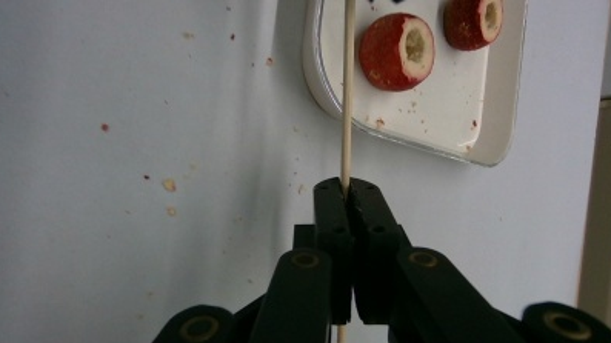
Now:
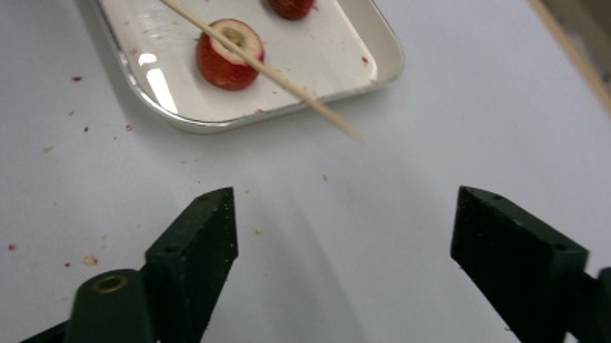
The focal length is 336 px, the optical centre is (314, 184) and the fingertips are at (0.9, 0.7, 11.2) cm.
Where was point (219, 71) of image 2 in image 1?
[384, 67]
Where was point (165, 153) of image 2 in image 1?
[286, 109]
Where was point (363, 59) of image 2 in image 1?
[474, 122]
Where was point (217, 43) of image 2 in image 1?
[404, 42]
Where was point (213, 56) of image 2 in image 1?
[392, 52]
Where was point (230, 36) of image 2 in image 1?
[411, 38]
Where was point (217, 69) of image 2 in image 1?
[384, 65]
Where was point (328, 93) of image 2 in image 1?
[434, 137]
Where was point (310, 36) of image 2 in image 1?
[453, 71]
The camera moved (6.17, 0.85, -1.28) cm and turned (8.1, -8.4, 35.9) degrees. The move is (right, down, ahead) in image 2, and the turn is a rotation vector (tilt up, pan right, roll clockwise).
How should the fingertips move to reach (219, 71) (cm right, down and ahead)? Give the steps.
Match in image 1: (384, 67)
Lens distortion: small
Corrected for the turn = (384, 67) rotated by (-8.1, 8.4, -35.9) degrees = (362, 80)
Parallax in x = 362 − 219 = 143 px
Pixels from centre = 362 − 314 = 48 px
Depth = (focal length × move right − pixels from centre × move ahead) / parallax = (336 × 6.17 − 48 × (-1.28)) / 143 = (2073.12 − (-61.44)) / 143 = 2134.56 / 143 = 14.9 cm
Right of the camera = (x − centre x) × depth / focal length = (219 − 314) × 14.9 / 336 = -4.2 cm
Down from the camera = (y − centre y) × depth / focal length = (71 − 184) × 14.9 / 336 = -5.0 cm
From the fingertips = (right, down, depth) − fingertips = (-4.2, -5.0, 14.9) − (0.9, 0.7, 11.2) = (-5.1, -5.7, 3.7) cm
Would closing now pinch that exact spot? no
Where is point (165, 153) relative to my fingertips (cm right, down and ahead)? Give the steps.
Match in image 1: (286, 109)
Lens distortion: small
Corrected for the turn = (286, 109) rotated by (-8.1, 8.4, -35.9) degrees = (309, 170)
Parallax in x = 309 − 165 = 144 px
Pixels from centre = 309 − 314 = -5 px
Depth = (focal length × move right − pixels from centre × move ahead) / parallax = (336 × 6.17 − (-5) × (-1.28)) / 144 = (2073.12 − 6.4) / 144 = 2066.72 / 144 = 14.4 cm
Right of the camera = (x − centre x) × depth / focal length = (165 − 314) × 14.4 / 336 = -6.4 cm
Down from the camera = (y − centre y) × depth / focal length = (153 − 184) × 14.4 / 336 = -1.3 cm
From the fingertips = (right, down, depth) − fingertips = (-6.4, -1.3, 14.4) − (0.9, 0.7, 11.2) = (-7.3, -2.0, 3.2) cm
Would closing now pinch that exact spot? no
